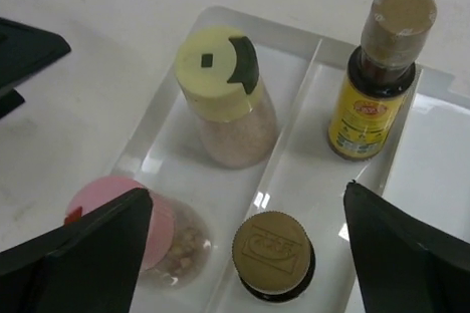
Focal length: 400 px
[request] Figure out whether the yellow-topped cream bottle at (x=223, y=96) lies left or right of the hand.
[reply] Left
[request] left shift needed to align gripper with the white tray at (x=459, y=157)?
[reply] No
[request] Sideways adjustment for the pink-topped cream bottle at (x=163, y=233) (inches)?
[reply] Left 1.8 inches
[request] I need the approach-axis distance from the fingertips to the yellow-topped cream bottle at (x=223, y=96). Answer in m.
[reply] Roughly 0.076 meters
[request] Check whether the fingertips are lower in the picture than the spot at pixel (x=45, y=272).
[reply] No
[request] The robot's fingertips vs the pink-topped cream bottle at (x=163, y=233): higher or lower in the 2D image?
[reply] Higher
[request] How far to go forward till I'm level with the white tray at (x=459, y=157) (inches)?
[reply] Roughly 4.1 inches
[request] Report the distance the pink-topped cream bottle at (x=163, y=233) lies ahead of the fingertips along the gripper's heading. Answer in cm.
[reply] Roughly 1.8 centimeters
